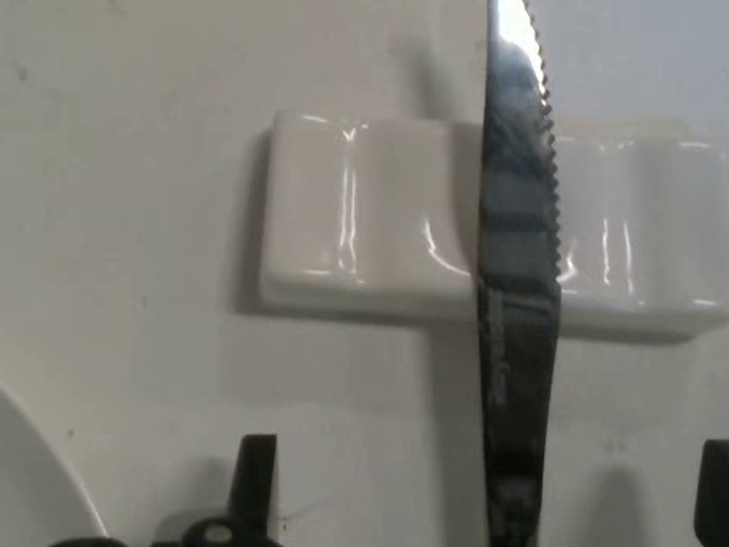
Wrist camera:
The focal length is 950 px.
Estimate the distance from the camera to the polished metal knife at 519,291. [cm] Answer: 19.9
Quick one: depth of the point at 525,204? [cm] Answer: 20.0
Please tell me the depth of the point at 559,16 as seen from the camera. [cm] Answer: 23.7
